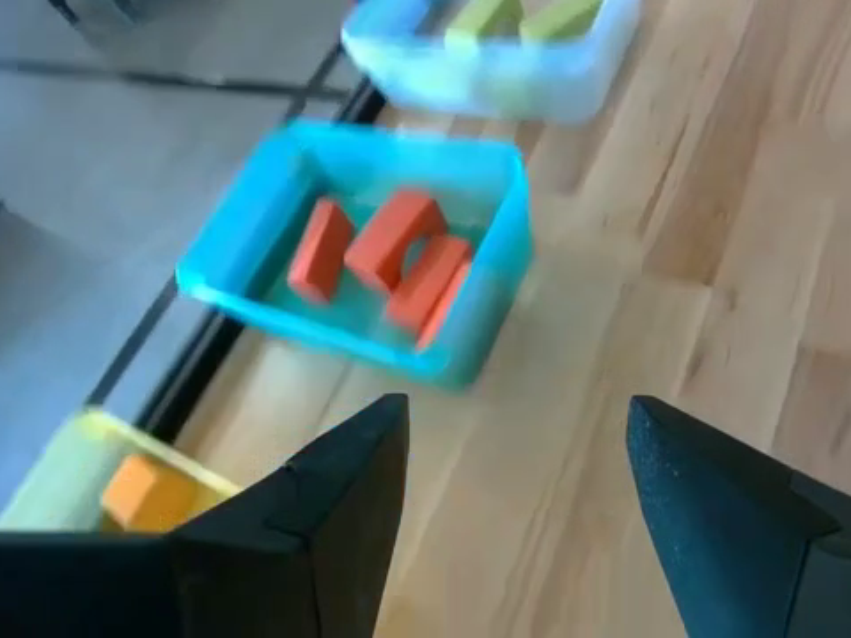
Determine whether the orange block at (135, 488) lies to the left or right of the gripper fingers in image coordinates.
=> left
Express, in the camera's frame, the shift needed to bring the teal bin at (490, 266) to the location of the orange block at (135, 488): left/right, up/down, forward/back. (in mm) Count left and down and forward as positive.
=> +193, +118, +27
